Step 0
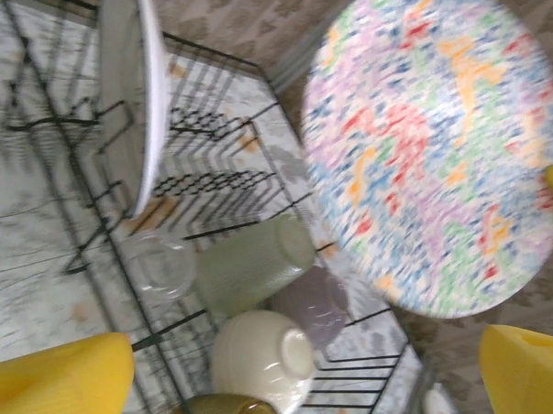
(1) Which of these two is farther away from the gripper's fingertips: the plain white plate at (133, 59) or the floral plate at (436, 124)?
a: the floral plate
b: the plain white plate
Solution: b: the plain white plate
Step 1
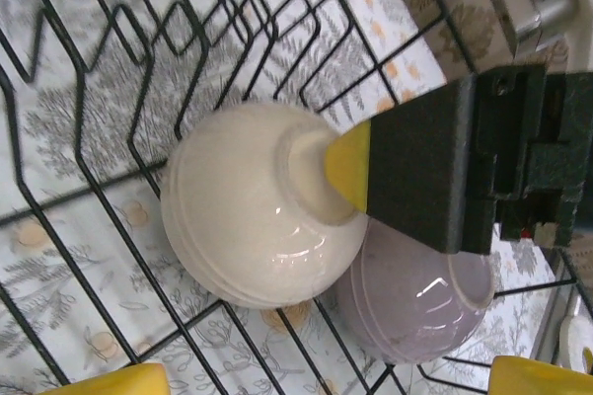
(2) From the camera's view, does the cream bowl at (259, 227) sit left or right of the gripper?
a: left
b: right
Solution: a: left
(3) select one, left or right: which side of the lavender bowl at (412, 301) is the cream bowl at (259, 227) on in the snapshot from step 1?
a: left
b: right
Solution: a: left
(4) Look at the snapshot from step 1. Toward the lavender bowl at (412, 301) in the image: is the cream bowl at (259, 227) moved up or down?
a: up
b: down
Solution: b: down
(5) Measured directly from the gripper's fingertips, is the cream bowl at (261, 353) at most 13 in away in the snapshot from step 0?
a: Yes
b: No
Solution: a: Yes
